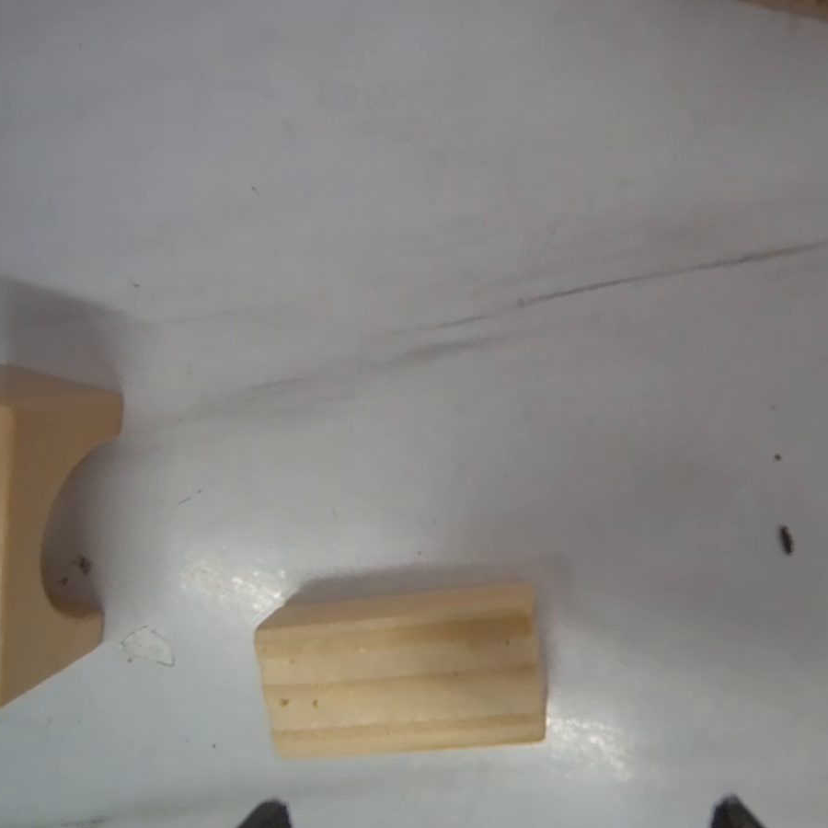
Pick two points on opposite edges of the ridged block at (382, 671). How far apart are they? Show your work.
Real span: about 6.1 cm
Edges: (260, 681), (544, 659)
Apparent span = sqrt((544 - 260)^2 + (681 - 659)^2) = 285 px
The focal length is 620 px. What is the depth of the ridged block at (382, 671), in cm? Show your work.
Depth = focal length * real span / apparent span = 620 * 6.1 / 285 = 13.3 cm
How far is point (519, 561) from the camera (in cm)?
13.7
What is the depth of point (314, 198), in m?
0.128
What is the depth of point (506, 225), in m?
0.125
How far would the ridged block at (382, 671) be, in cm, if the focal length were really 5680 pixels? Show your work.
Depth = focal length * real span / apparent span = 5680 * 6.1 / 285 = 121.6 cm
